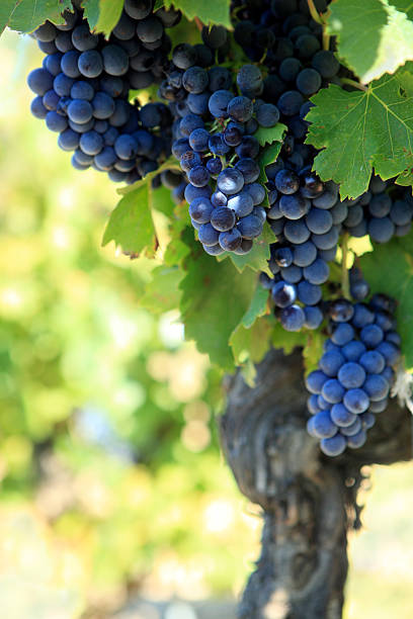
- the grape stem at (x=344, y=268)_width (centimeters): 0.3
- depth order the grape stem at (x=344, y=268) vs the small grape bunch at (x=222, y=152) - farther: grape stem
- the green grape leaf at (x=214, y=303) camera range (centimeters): 65.4
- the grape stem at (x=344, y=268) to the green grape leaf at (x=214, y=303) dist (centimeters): 9.2
